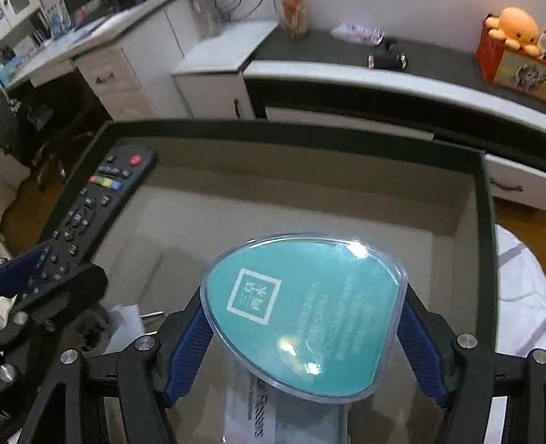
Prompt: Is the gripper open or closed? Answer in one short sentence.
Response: The gripper is open, with its fingers spread apart on either side of a teal object.

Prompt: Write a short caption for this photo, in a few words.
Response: Teal object between gripper fingers above a grey tray

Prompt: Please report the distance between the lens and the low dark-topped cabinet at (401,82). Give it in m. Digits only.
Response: 0.688

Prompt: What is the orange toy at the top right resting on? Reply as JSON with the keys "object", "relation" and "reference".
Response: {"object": "orange toy", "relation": "on", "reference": "red box"}

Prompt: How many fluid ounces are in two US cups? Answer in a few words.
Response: 16 fluid ounces

